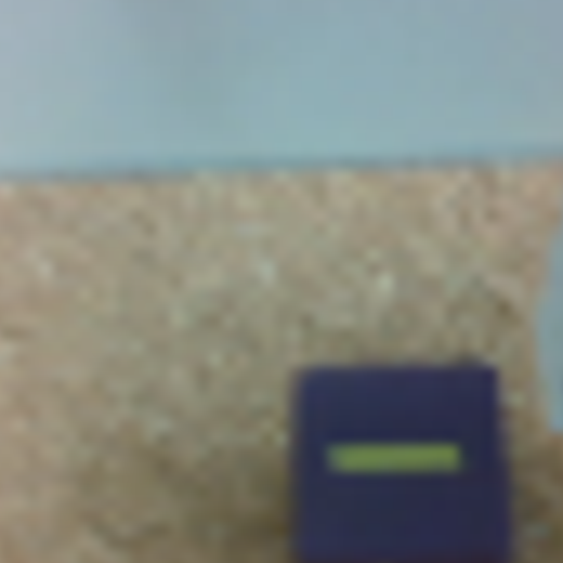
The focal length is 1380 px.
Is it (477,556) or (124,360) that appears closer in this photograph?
(477,556)

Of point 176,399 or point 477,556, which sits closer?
point 477,556

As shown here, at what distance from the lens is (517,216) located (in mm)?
275

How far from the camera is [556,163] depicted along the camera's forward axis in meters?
0.282

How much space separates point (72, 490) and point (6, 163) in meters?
0.082

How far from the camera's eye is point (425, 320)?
0.861 ft

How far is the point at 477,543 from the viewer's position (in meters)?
0.197

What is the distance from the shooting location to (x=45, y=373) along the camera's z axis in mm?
262

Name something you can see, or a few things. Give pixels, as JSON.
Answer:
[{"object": "dark blue block", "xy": [399, 517]}]

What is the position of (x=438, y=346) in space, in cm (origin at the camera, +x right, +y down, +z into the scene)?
(3.0, 1.2, 25.9)

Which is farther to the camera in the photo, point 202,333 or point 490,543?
point 202,333

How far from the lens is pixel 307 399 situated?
213 mm

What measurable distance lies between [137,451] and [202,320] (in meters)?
0.030

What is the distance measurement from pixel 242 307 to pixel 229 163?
4.1 centimetres

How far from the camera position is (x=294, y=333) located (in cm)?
26.3

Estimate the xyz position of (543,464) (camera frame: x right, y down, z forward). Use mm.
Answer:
(47, 33, 245)

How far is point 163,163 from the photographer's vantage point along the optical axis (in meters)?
0.296

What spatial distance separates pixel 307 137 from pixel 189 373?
2.38 inches
